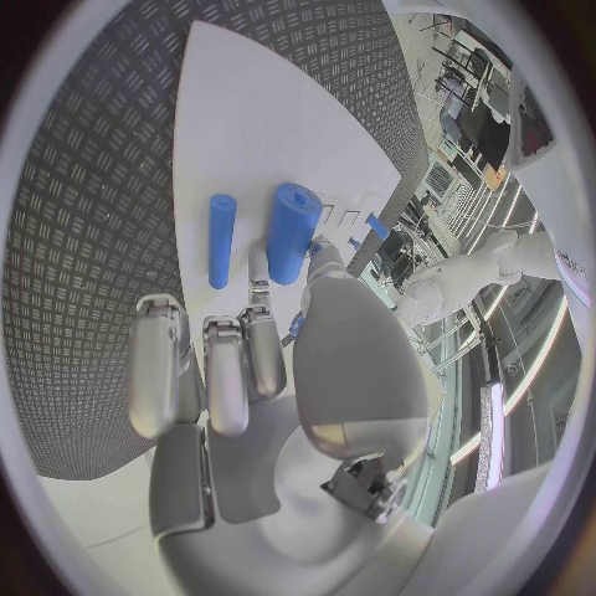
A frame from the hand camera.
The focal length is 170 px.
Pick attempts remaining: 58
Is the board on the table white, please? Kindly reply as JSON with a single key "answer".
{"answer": "yes"}
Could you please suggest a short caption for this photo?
Robot hand reaching over a tabletop
Pixel [333, 203] or pixel [159, 270], farther from camera?
It would be pixel [333, 203].
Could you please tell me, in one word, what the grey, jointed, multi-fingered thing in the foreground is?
Hand
The thinner blue rod at pixel [219, 240] is how far from pixel [385, 214]?
My estimate is 42.7 cm.
What is the Euclidean distance between pixel [159, 270] and pixel [176, 275]?
1.4 cm or so.
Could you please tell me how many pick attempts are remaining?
There are 58 pick attempts remaining.
